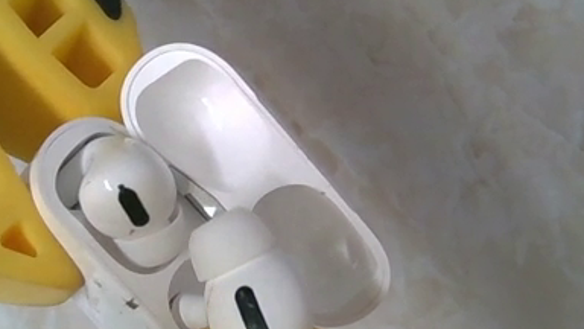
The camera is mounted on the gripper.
<question>Rotate this image 180 degrees: would the earbud near (x=128, y=189) then appear higher than the lid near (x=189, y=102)?</question>
<answer>yes</answer>
<question>To reach the earbud near (x=128, y=189) from the image centre, should the gripper move towards or away from the image's right edge?</question>
<answer>away from</answer>
